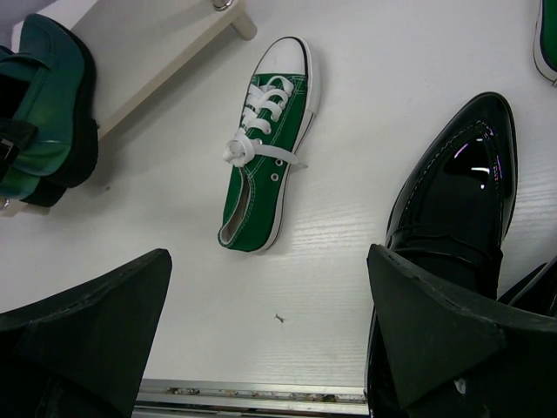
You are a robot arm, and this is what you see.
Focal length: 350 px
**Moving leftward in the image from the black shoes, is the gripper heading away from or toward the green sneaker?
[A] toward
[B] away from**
[A]

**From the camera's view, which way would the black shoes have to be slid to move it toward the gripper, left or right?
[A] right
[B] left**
[B]

